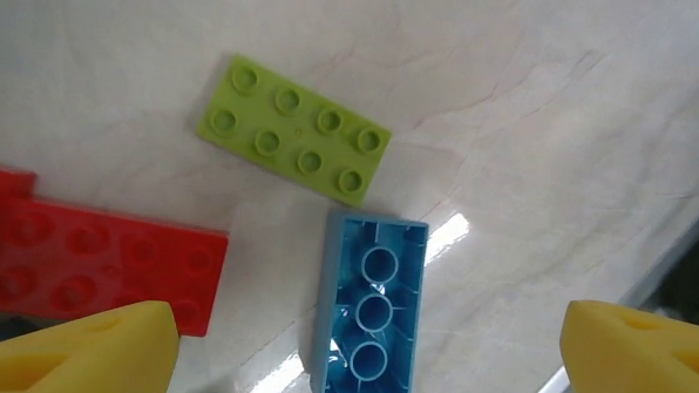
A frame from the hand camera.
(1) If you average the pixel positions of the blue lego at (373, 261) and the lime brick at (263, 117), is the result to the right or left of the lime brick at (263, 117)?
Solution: Right.
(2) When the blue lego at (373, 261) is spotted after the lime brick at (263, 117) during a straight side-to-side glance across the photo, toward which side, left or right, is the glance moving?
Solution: Right.
